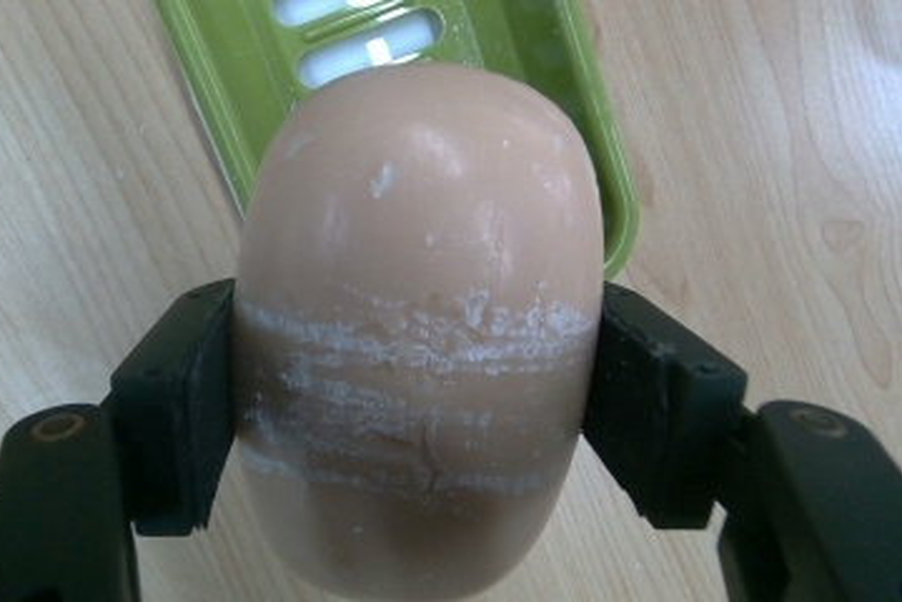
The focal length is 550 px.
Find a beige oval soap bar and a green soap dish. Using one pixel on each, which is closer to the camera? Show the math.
Beige oval soap bar: at (419, 297), depth ≈ 7.3 cm
Green soap dish: at (264, 48), depth ≈ 15.2 cm
Comparison: 7.3 < 15.2
Closer: beige oval soap bar
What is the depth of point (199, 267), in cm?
16.4
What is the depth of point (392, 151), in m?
0.07
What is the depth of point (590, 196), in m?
0.08
